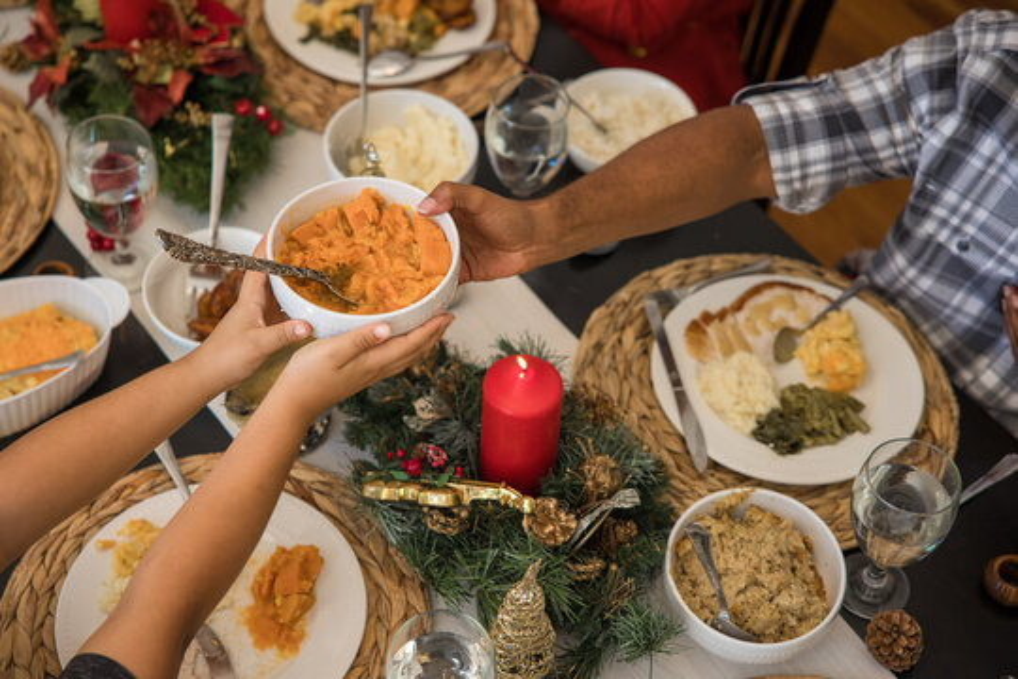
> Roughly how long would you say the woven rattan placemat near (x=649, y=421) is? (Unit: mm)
369 millimetres
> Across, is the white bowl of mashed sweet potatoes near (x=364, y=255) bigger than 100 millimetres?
yep
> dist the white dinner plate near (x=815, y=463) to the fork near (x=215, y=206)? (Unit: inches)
24.4 inches
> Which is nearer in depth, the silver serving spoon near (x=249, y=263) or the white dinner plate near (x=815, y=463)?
the silver serving spoon
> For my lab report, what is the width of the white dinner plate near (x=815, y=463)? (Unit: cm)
25.6 centimetres
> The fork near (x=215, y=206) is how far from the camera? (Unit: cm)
141.7 centimetres
